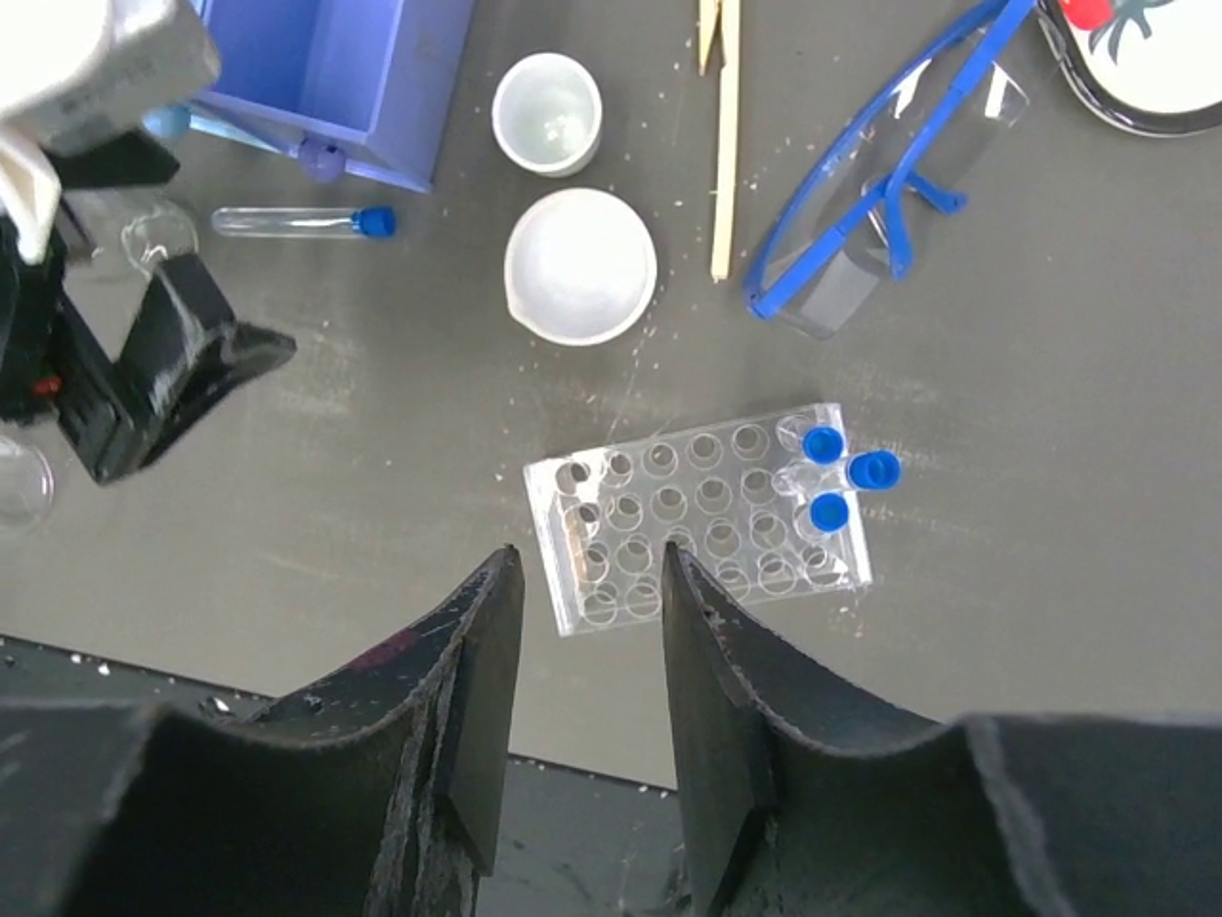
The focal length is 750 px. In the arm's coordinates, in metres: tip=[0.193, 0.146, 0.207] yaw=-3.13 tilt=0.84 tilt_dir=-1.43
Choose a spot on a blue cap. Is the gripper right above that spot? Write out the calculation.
Blue cap: at (875, 469)
Where the gripper would land: (658, 491)
Gap right in the picture: about 0.078 m
Gap up in the picture: about 0.015 m
Picture right, in the arm's axes = (cos(yaw), sin(yaw)) = (cos(-3.13), sin(-3.13)) = (-1.000, -0.012)
Picture up, in the arm's axes = (-sin(yaw), cos(yaw)) = (0.012, -1.000)
Move = gap right * picture right + gap up * picture up = 0.078 * (-1.000, -0.012) + 0.015 * (0.012, -1.000) = (-0.078, -0.016) m
Goal = tip + move = (0.193, 0.146) + (-0.078, -0.016) = (0.115, 0.130) m
Distance to move = sqrt((-0.078)^2 + (-0.016)^2) = 0.080 m
Lined up (within 0.02 m)? 0.080 >= 0.02, so no
